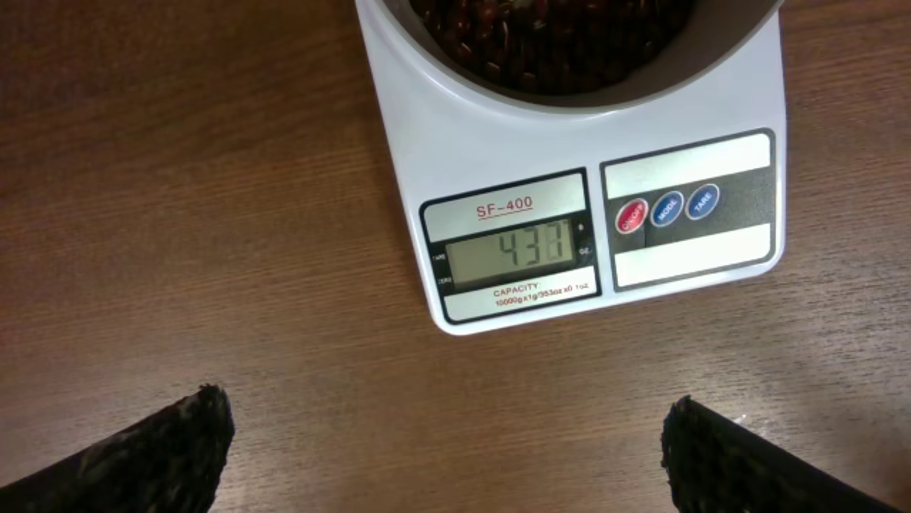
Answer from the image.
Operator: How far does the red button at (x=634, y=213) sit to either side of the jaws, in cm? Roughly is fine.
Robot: right by 7 cm
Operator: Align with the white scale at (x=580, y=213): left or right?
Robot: right
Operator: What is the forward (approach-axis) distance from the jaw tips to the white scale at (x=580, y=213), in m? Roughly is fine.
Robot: 0.11 m
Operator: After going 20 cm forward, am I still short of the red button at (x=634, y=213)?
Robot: nope
